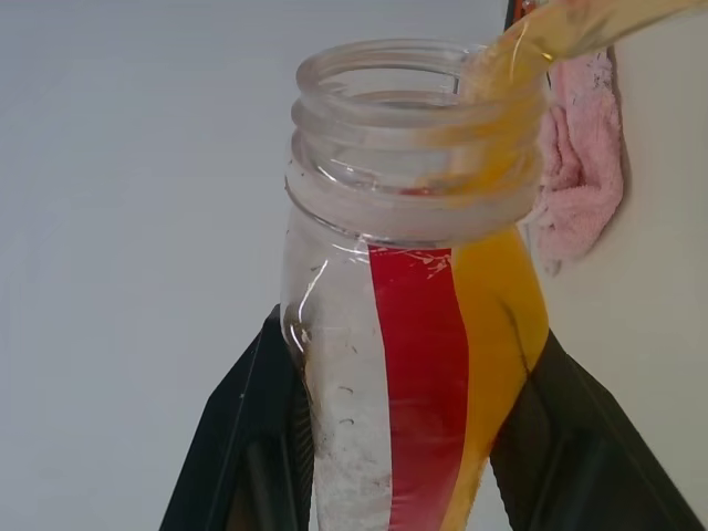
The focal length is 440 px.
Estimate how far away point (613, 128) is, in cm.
33.8
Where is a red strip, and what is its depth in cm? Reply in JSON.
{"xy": [424, 334], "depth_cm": 6.5}
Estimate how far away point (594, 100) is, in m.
0.35
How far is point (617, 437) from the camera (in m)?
0.06
